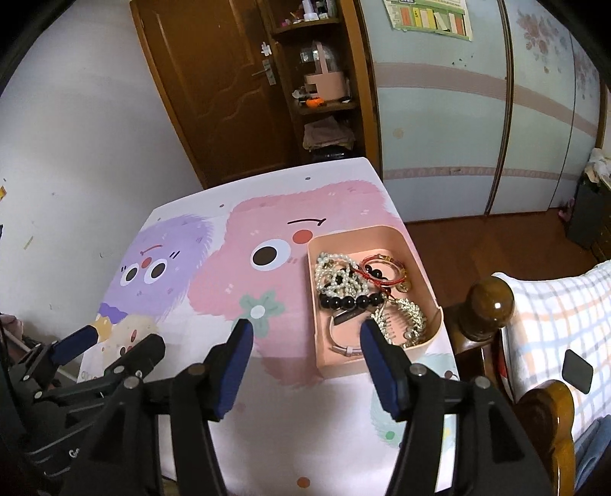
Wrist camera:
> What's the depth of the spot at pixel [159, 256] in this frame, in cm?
44.9 centimeters
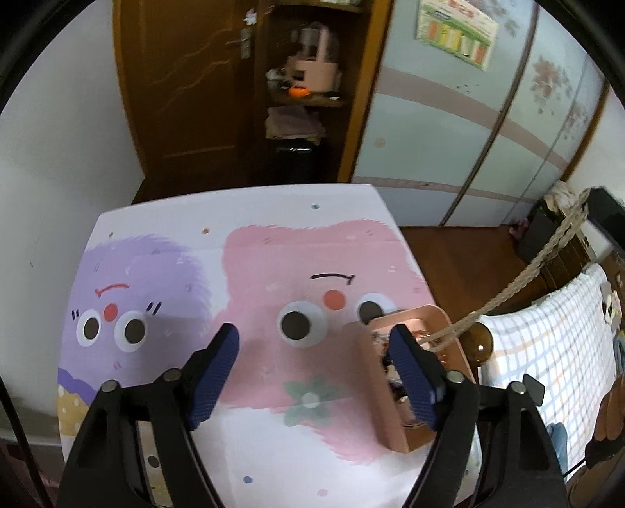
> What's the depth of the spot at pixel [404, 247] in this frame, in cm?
43.2 centimeters
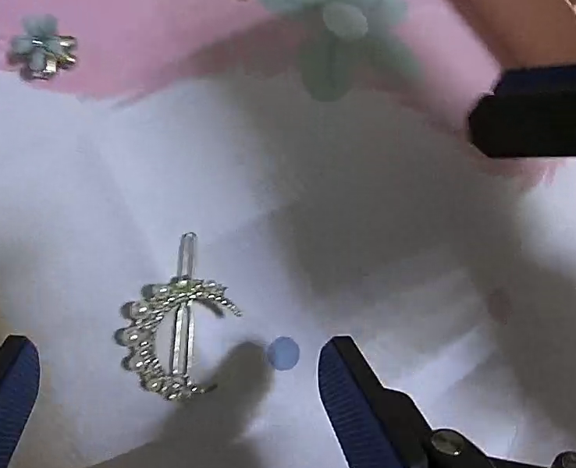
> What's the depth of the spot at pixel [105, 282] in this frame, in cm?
13.9 centimeters
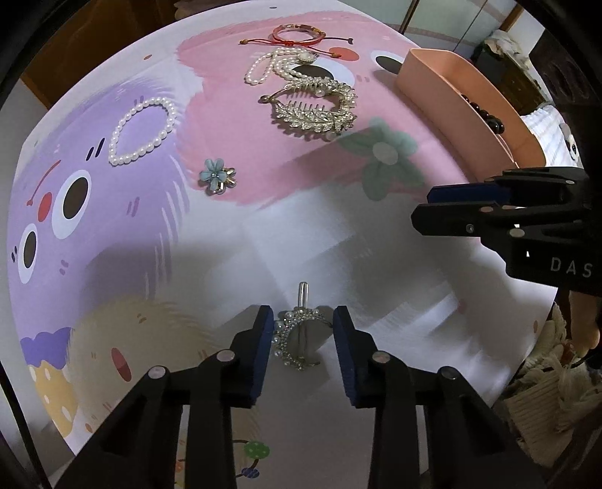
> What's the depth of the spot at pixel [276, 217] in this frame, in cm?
14.0 centimeters
